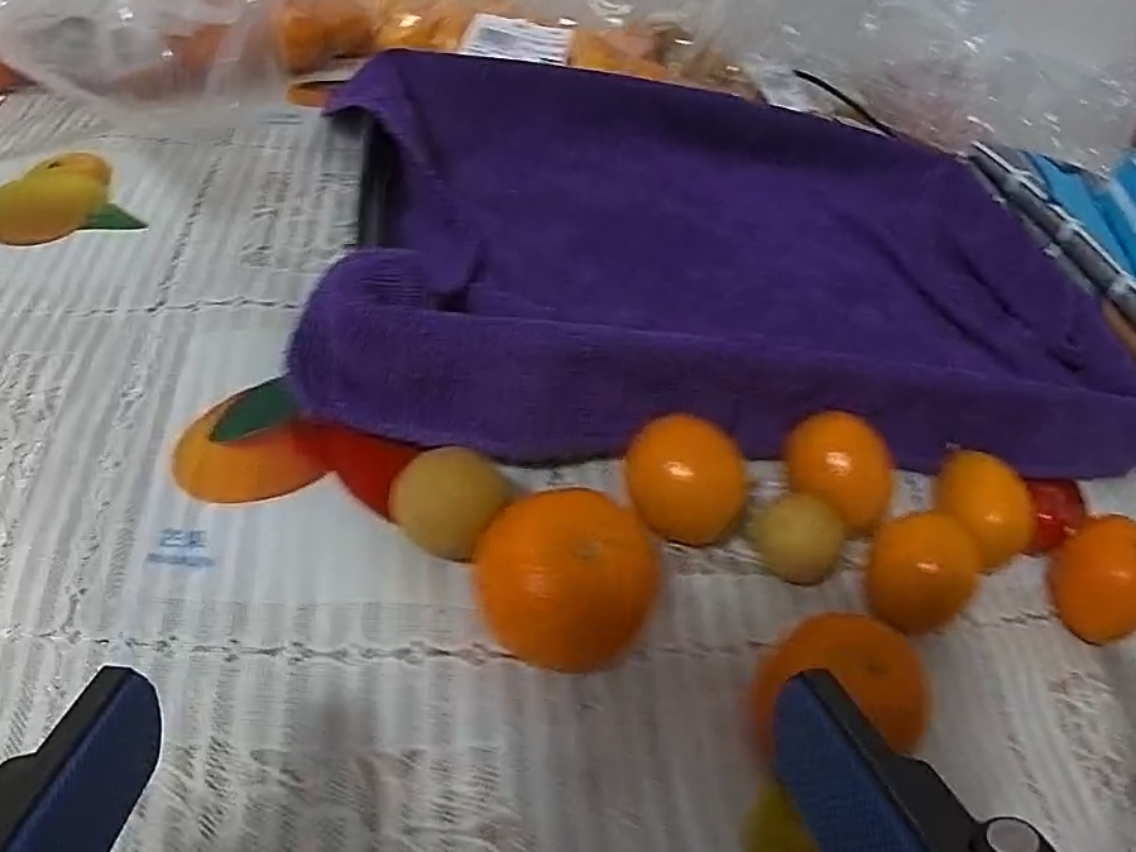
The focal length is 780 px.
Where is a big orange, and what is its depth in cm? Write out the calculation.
Position in the image: (566, 578)
Endpoints: (471, 580), (661, 580)
Size in pixels = 661 - 471 = 190 px
Physical size ≈ 4.1 cm
Distance = focal length × physical size / size in pixels = 780 × 4.1 / 190 = 16.8 cm
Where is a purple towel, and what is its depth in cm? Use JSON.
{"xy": [682, 263], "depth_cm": 28.4}
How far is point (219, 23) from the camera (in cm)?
26.0
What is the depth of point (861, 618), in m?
0.16
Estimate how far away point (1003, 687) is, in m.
0.18
